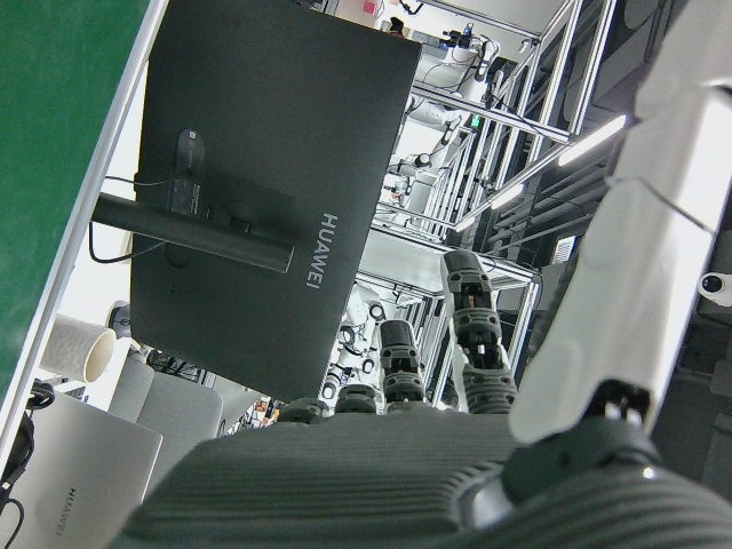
Work out how far the spot at pixel 246,326 is from the camera's viewpoint. Tell me briefly.
Estimated at 76 centimeters.
How far does the spot at pixel 9,108 sit from the spot at pixel 627,468? Tell me briefly.
About 21 centimeters.
Verify: the spot at pixel 301,311 has smaller depth from the camera than the spot at pixel 586,257. (Y/N)
N
Give me the range from the camera to the spot at pixel 627,468. Tell me briefly.
It's about 6 centimeters away.
For this image, determine the depth of the spot at pixel 527,500. Tell me briefly.
Roughly 7 centimeters from the viewpoint.
Along the viewing direction, how far away is the spot at pixel 625,486? Tell me briefly.
Depth: 6 centimeters.
What distance separates the spot at pixel 9,108 from the camera? Tell me briefly.
I'd estimate 18 centimeters.
